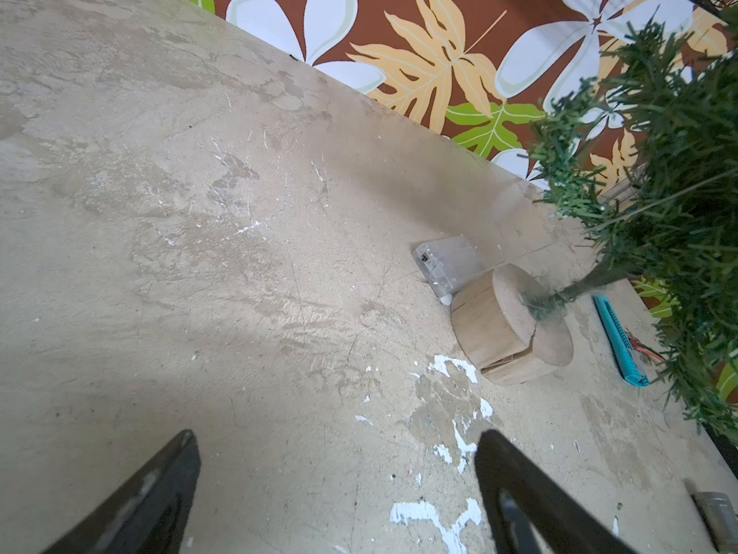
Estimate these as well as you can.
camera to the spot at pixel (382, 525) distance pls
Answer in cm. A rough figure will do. The camera is separated from the spot at pixel (382, 525) by 17 cm.
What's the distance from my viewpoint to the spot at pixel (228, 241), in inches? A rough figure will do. The spot at pixel (228, 241) is at a depth of 8 in.
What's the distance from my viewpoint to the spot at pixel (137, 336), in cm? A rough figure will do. In camera coordinates, the spot at pixel (137, 336) has a depth of 15 cm.
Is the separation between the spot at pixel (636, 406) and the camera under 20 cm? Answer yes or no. No
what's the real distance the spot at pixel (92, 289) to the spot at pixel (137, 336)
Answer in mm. The direct distance between the spot at pixel (92, 289) and the spot at pixel (137, 336) works out to 34 mm.
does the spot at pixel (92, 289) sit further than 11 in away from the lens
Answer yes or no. No
